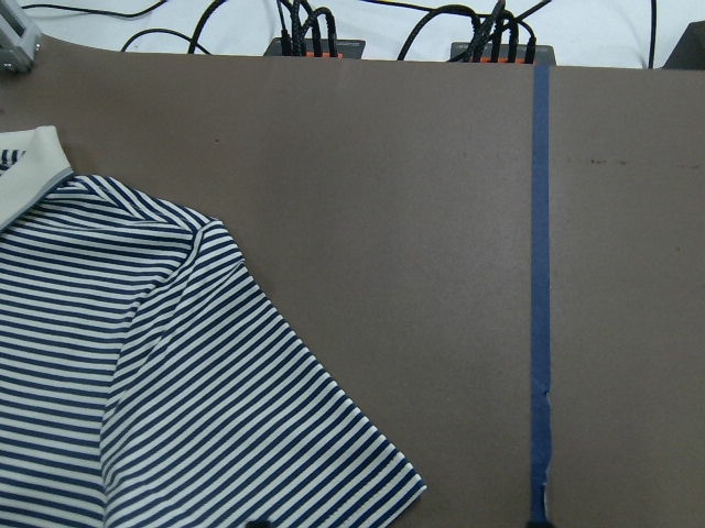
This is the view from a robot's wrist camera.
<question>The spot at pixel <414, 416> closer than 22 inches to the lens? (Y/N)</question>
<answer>Y.</answer>
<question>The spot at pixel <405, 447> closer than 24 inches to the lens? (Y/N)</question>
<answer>Y.</answer>
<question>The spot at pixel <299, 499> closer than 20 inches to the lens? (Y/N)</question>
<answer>Y.</answer>
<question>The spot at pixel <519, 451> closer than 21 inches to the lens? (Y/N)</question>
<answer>Y.</answer>
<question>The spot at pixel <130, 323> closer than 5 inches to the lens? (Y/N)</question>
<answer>N.</answer>
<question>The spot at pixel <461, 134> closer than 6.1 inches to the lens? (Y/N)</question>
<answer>N.</answer>
